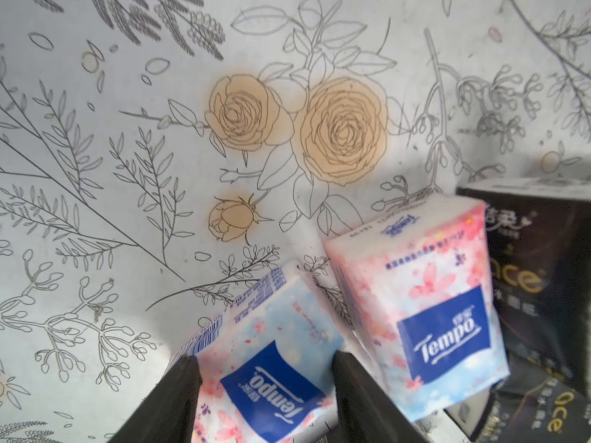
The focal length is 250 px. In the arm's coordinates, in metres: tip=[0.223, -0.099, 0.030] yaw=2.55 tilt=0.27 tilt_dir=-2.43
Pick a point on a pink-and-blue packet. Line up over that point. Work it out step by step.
Pink-and-blue packet: pixel (271, 345)
Going straight down, the gripper lands at: (261, 364)
Error right in the image ≈ 0.003 m
Error up in the image ≈ 0.012 m
Image right, in the arm's axes = (cos(yaw), sin(yaw)) = (cos(2.55), sin(2.55)) = (-0.830, 0.558)
Image up, in the arm's axes = (-sin(yaw), cos(yaw)) = (-0.558, -0.830)
Move = error right × image right + error up × image up = 0.003 × (-0.830, 0.558) + 0.012 × (-0.558, -0.830) = (-0.009, -0.008) m
New position = tip + move = (0.223, -0.099) + (-0.009, -0.008) = (0.214, -0.107) m
Distance to move = √((-0.009)² + (-0.008)²) = 0.012 m
Lined up already (within 0.02 m)? 0.012 < 0.02, so yes
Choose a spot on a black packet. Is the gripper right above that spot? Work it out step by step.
Black packet: pixel (547, 268)
Going straight down, the gripper lands at: (261, 364)
Error right in the image ≈ 0.089 m
Error up in the image ≈ 0.039 m
Image right, in the arm's axes = (cos(yaw), sin(yaw)) = (cos(2.55), sin(2.55)) = (-0.830, 0.558)
Image up, in the arm's axes = (-sin(yaw), cos(yaw)) = (-0.558, -0.830)
Move = error right × image right + error up × image up = 0.089 × (-0.830, 0.558) + 0.039 × (-0.558, -0.830) = (-0.096, 0.017) m
New position = tip + move = (0.223, -0.099) + (-0.096, 0.017) = (0.127, -0.082) m
Distance to move = √((-0.096)² + 0.017²) = 0.097 m
Lined up (within 0.02 m)? 0.097 ≥ 0.02, so no
